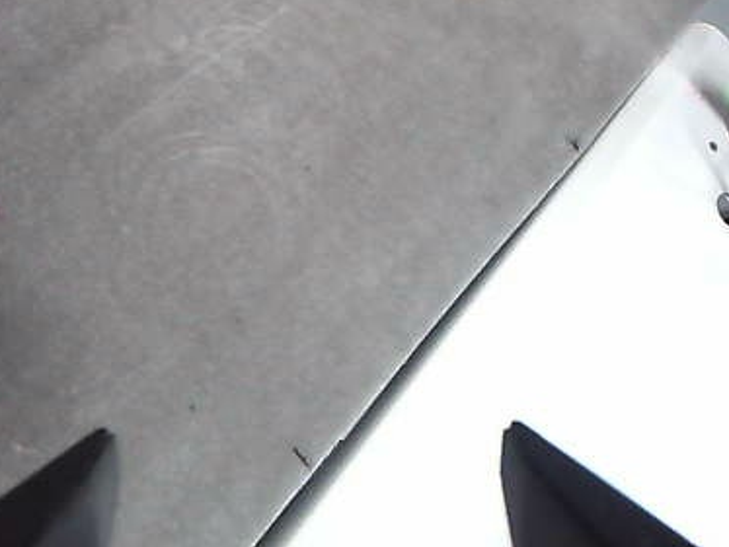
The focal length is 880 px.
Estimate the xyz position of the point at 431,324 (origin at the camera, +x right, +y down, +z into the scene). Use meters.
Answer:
(0.028, 0.021, 0.376)

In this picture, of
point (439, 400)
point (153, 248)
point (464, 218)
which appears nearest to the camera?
point (153, 248)

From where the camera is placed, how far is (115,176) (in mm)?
323

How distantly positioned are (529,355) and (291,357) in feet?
0.381

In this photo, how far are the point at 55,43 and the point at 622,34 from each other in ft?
1.021

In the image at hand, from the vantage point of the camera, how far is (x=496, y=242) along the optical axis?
40.6 centimetres

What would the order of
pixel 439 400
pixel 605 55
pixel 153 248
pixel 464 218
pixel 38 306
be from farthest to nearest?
pixel 605 55
pixel 464 218
pixel 439 400
pixel 153 248
pixel 38 306

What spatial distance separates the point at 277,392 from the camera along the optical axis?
0.333m

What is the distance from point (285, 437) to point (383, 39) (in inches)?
7.48

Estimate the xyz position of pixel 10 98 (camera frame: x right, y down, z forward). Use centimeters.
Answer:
(-12.8, -6.3, 31.1)

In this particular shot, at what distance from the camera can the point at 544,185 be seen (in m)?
0.431

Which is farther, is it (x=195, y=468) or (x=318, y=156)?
(x=318, y=156)

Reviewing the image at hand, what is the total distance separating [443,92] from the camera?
1.366 ft

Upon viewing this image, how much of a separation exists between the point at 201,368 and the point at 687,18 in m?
0.370

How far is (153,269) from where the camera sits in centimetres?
32.1

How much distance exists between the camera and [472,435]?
0.371 meters

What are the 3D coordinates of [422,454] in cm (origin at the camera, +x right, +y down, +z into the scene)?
(2.3, 7.2, 35.6)

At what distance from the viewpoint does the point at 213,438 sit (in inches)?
12.42

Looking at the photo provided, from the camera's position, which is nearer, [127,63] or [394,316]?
[127,63]

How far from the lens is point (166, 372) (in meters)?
0.313

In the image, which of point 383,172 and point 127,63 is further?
point 383,172

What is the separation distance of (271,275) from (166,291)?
4.3cm

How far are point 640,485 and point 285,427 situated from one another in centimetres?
17.4
